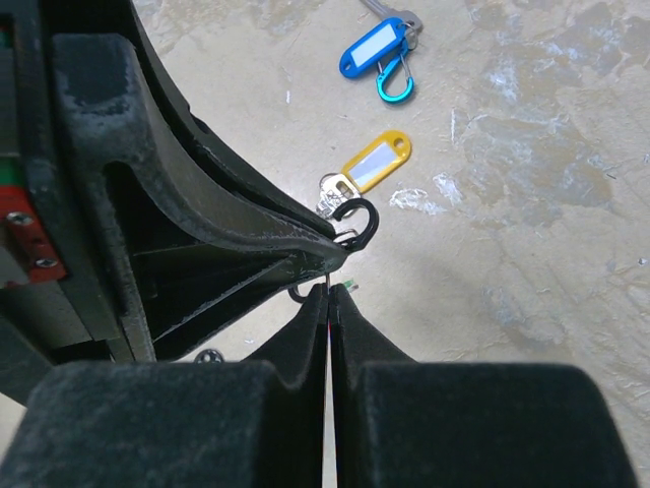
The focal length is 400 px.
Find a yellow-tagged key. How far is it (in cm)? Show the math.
Pixel: (387, 153)
Edge pixels: (352, 181), (406, 137)
Size in the image = √((406 - 352)² + (181 - 137)²) = 70 px
Real size ≈ 4.3 cm
Depth = focal length × real size / size in the image = 400 × 4.3 / 70 = 24.6 cm
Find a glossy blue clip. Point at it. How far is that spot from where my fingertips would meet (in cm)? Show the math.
Where the fingertips would meet: at (328, 291), depth ≈ 15.0 cm
Glossy blue clip: at (384, 71), depth ≈ 25.1 cm
Ahead = object depth - fingertip depth = 25.1 - 15.0 = 10.1 cm
Right of the fingertips ≈ 3.4 cm
Down from the fingertips ≈ -12.8 cm
Distance = √(ahead² + right² + down²) = √(10.1² + 3.4² + (-12.8)²) = 16.7 cm
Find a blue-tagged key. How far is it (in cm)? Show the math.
Pixel: (362, 56)
Edge pixels: (341, 73), (404, 23)
Size in the image = √((404 - 341)² + (73 - 23)²) = 80 px
Real size ≈ 4.8 cm
Depth = focal length × real size / size in the image = 400 × 4.8 / 80 = 24.0 cm
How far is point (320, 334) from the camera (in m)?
0.094
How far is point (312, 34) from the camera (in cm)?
27.9
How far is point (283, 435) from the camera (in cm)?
4.6
